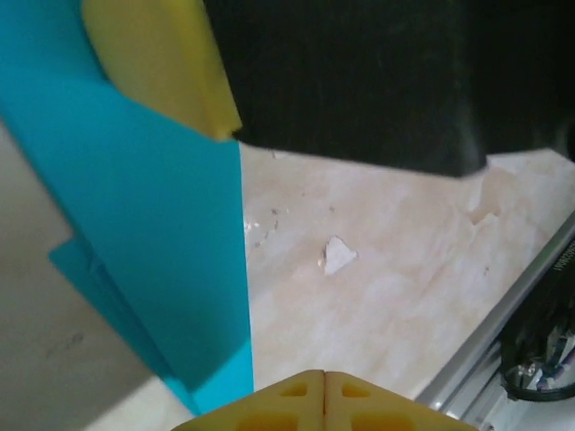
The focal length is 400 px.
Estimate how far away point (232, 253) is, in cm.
10.7
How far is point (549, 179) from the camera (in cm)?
25.4
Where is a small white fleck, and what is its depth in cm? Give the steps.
Pixel: (335, 255)
Edge pixels: (322, 268), (346, 244)
Span in the image = sqrt((346 - 322)^2 + (268 - 244)^2) = 34 px
True span ≈ 1.2 cm
Distance from the camera = focal length * true span / span in the image = 400 * 1.2 / 34 = 14.1 cm
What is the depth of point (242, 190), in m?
0.10
